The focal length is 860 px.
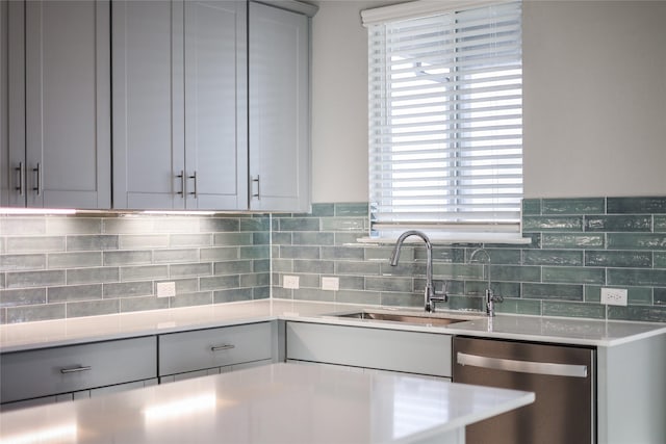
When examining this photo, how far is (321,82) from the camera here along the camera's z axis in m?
4.70

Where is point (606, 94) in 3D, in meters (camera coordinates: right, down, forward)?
(1.19, -0.56, 3.76)

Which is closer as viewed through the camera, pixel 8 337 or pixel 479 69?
pixel 8 337

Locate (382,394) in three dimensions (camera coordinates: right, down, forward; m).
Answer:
(0.12, 0.44, 2.18)

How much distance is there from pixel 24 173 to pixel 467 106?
6.91ft

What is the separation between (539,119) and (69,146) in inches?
81.7

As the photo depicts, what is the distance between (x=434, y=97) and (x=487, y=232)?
0.74 metres

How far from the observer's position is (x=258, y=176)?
4.36 metres

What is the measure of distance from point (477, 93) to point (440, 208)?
0.60 meters

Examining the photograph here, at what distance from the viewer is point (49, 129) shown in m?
3.47

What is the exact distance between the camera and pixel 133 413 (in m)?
1.99

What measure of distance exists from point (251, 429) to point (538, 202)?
2464mm

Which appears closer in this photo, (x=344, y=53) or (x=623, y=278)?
(x=623, y=278)

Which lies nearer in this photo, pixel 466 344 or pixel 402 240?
pixel 466 344

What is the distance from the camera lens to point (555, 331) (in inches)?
133

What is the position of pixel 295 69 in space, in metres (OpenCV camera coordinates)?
(-0.20, -0.81, 4.59)

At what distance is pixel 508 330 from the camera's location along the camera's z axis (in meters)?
3.43

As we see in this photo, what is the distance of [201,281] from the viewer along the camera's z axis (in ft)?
15.0

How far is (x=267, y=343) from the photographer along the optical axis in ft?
13.1

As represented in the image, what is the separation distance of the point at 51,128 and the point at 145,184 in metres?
0.51

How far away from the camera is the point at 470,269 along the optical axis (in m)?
4.15
